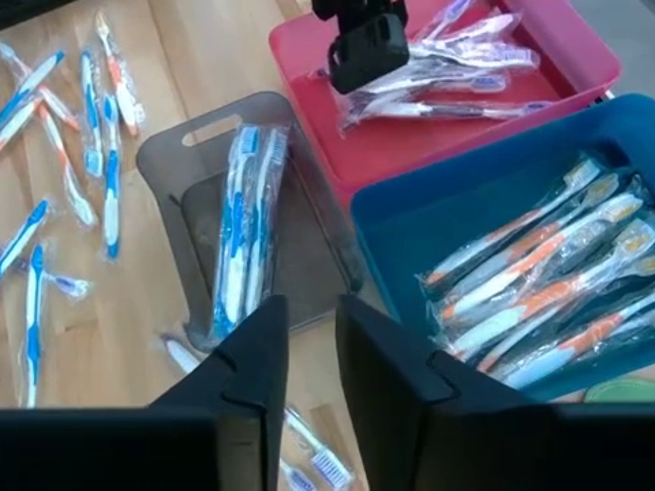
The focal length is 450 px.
The toothbrush seen at x=581, y=176 appears at a camera distance of 38 cm.
Aligning the TCP with the pink tray seen at x=386, y=147 requires a shift to the right.
The along-axis distance from the fingertips to the pink tray seen at x=386, y=147 works out to 34 cm.
Measured at the fingertips, my distance to the blue tray seen at x=426, y=210 is 32 cm.
The lateral shift required before the jaws line up with the toothbrush seen at x=581, y=176 is 25 cm to the right.
